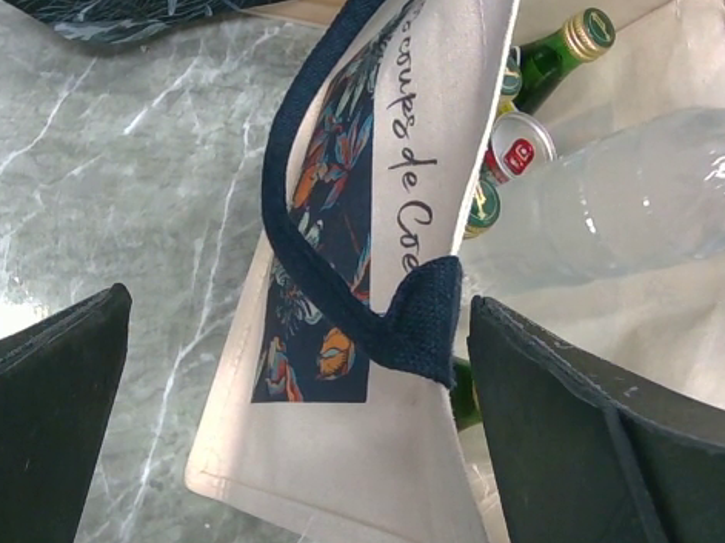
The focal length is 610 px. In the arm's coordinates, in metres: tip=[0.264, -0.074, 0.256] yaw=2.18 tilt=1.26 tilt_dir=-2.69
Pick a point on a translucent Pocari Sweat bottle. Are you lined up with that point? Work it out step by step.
Translucent Pocari Sweat bottle: pixel (678, 188)
Where the gripper would land if lowered vertically: (131, 385)
Offset right in the image: about 0.166 m
Offset up in the image: about 0.066 m
Image right, in the arm's axes = (cos(yaw), sin(yaw)) = (cos(2.18), sin(2.18)) = (-0.572, 0.820)
Image up, in the arm's axes = (-sin(yaw), cos(yaw)) = (-0.820, -0.572)
Move = offset right * image right + offset up * image up = 0.166 * (-0.572, 0.820) + 0.066 * (-0.820, -0.572) = (-0.149, 0.098) m
Target = tip + move = (0.264, -0.074) + (-0.149, 0.098) = (0.115, 0.024) m
Distance to move = sqrt((-0.149)^2 + 0.098^2) = 0.178 m
Lined up (within 0.02 m)? 0.178 >= 0.02, so no
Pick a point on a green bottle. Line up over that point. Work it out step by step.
Green bottle: pixel (585, 37)
Where the gripper would land if lowered vertically: (131, 385)
Offset right in the image: about 0.193 m
Offset up in the image: about 0.185 m
Image right, in the arm's axes = (cos(yaw), sin(yaw)) = (cos(2.18), sin(2.18)) = (-0.572, 0.820)
Image up, in the arm's axes = (-sin(yaw), cos(yaw)) = (-0.820, -0.572)
Move = offset right * image right + offset up * image up = 0.193 * (-0.572, 0.820) + 0.185 * (-0.820, -0.572) = (-0.262, 0.052) m
Target = tip + move = (0.264, -0.074) + (-0.262, 0.052) = (0.002, -0.022) m
Distance to move = sqrt((-0.262)^2 + 0.052^2) = 0.267 m
Lined up to begin with (within 0.02 m)? 0.267 >= 0.02, so no
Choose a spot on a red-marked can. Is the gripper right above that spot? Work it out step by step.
Red-marked can: pixel (519, 146)
Where the gripper would land if lowered vertically: (131, 385)
Offset right in the image: about 0.187 m
Offset up in the image: about 0.139 m
Image right, in the arm's axes = (cos(yaw), sin(yaw)) = (cos(2.18), sin(2.18)) = (-0.572, 0.820)
Image up, in the arm's axes = (-sin(yaw), cos(yaw)) = (-0.820, -0.572)
Move = offset right * image right + offset up * image up = 0.187 * (-0.572, 0.820) + 0.139 * (-0.820, -0.572) = (-0.221, 0.074) m
Target = tip + move = (0.264, -0.074) + (-0.221, 0.074) = (0.043, 0.000) m
Distance to move = sqrt((-0.221)^2 + 0.074^2) = 0.233 m
Lined up (within 0.02 m)? 0.233 >= 0.02, so no
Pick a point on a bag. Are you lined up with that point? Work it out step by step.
Bag: pixel (328, 439)
Where the gripper would land if lowered vertically: (131, 385)
Offset right in the image: about 0.065 m
Offset up in the image: about -0.029 m
Image right, in the arm's axes = (cos(yaw), sin(yaw)) = (cos(2.18), sin(2.18)) = (-0.572, 0.820)
Image up, in the arm's axes = (-sin(yaw), cos(yaw)) = (-0.820, -0.572)
Move = offset right * image right + offset up * image up = 0.065 * (-0.572, 0.820) + (-0.029) * (-0.820, -0.572) = (-0.013, 0.070) m
Target = tip + move = (0.264, -0.074) + (-0.013, 0.070) = (0.251, -0.004) m
Distance to move = sqrt((-0.013)^2 + 0.070^2) = 0.071 m
Lined up (within 0.02 m)? 0.071 >= 0.02, so no
